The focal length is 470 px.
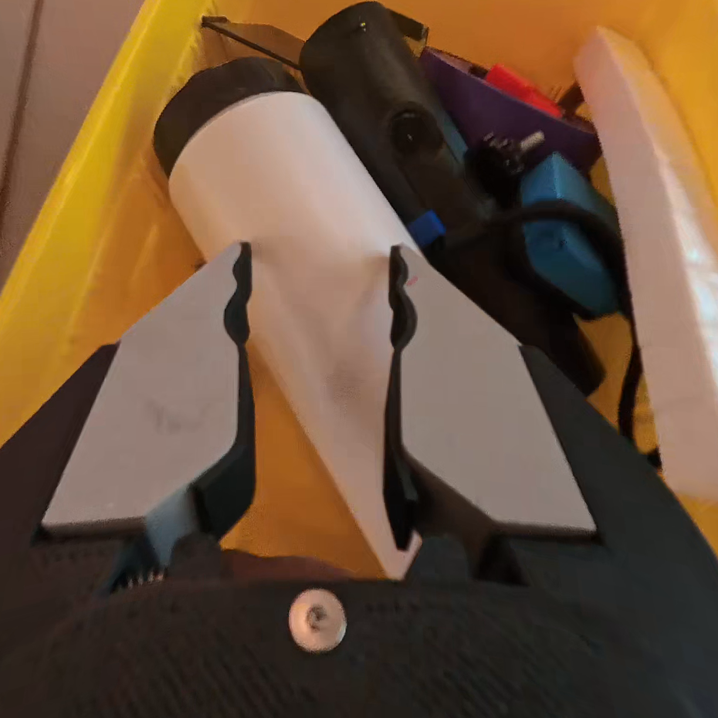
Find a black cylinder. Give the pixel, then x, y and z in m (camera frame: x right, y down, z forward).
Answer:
(375,87), at (0.006, -0.107, 0.171)

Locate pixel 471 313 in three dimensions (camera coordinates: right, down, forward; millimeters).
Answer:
(24, -11, 103)

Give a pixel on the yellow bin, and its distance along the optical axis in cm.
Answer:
[101, 215], 15.3 cm

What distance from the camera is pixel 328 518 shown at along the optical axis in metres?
0.21

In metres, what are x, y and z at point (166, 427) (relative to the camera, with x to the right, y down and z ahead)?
(-0.031, 0.010, 0.076)

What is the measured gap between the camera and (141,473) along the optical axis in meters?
0.07

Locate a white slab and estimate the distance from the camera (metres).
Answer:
(674, 264), 0.147 metres

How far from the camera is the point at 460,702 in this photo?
51 millimetres

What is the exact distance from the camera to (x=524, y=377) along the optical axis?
0.293ft

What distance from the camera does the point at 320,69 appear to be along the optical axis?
17.4 centimetres

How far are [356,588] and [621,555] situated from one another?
0.04 metres

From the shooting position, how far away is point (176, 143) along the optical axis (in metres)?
0.15

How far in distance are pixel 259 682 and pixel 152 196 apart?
179 millimetres

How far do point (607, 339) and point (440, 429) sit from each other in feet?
0.49

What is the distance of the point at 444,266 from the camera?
176mm

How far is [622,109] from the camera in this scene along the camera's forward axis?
18.1 cm
